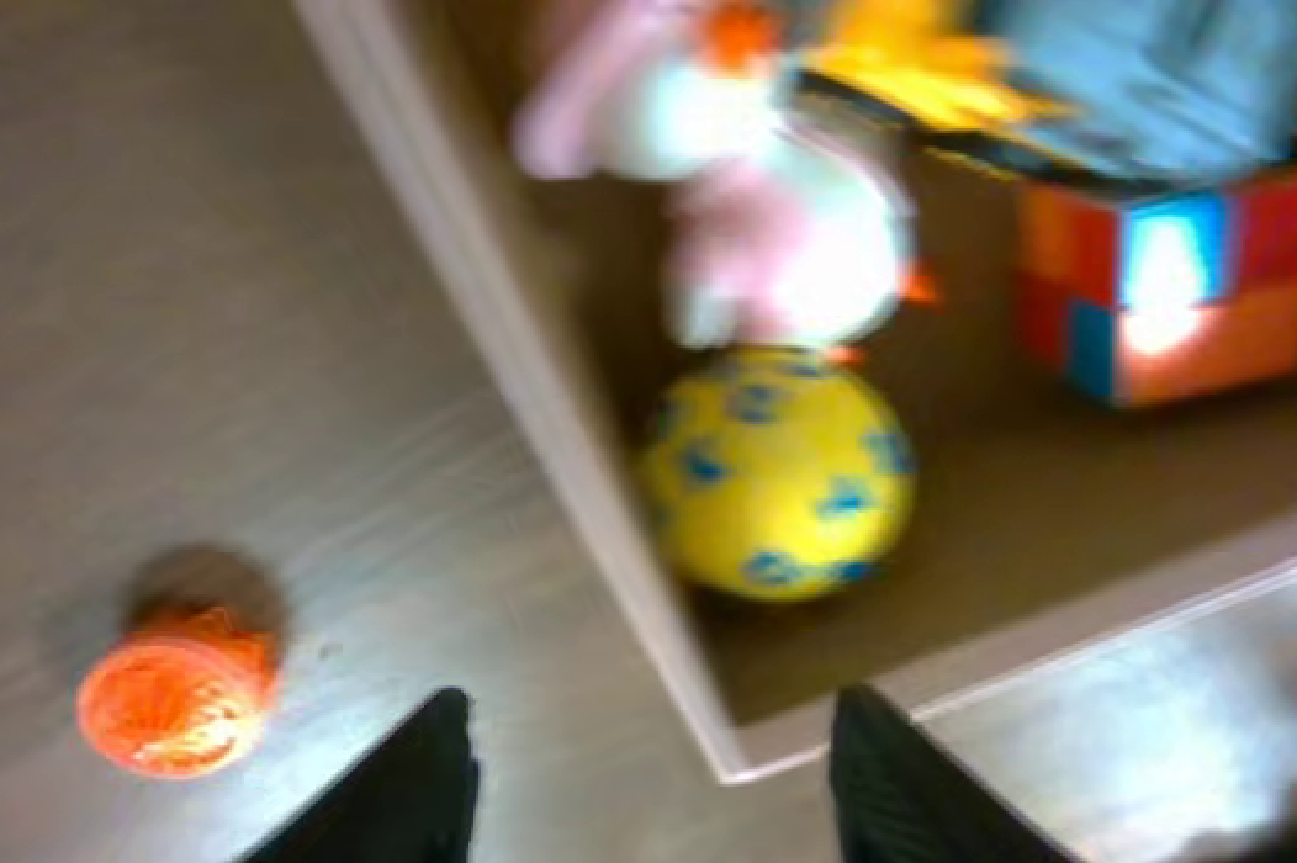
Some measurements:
The distance of the toy at (1177, 279) from the yellow ball at (775, 469) is about 0.107 metres.
The breadth of the yellow ball is about 0.064 metres.
